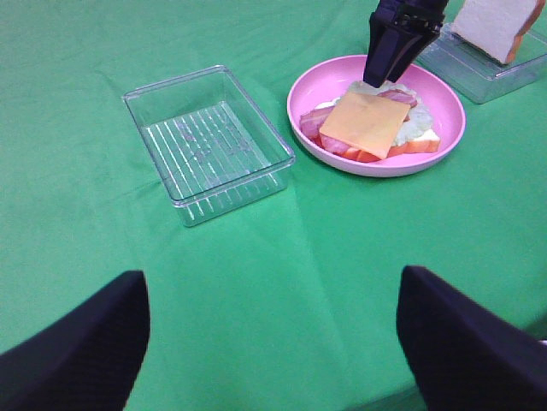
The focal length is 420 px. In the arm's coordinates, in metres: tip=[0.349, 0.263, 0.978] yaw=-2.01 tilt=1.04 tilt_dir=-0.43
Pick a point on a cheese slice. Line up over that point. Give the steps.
Cheese slice: pixel (365, 122)
Where the gripper would land: below the image
Error right in the image ~ 0.111 m
Error up in the image ~ 0.317 m
Image right, in the arm's axes = (cos(yaw), sin(yaw)) = (cos(-2.01), sin(-2.01)) = (-0.425, -0.905)
Image up, in the arm's axes = (-sin(yaw), cos(yaw)) = (0.905, -0.425)
Move = error right * image right + error up * image up = 0.111 * (-0.425, -0.905) + 0.317 * (0.905, -0.425) = (0.240, -0.235) m
Goal = tip + move = (0.349, 0.263) + (0.240, -0.235) = (0.589, 0.028) m
Length of the move = sqrt(0.240**2 + (-0.235)**2) = 0.336 m
Lined up before moving (within 0.02 m)? 0.336 >= 0.02, so no
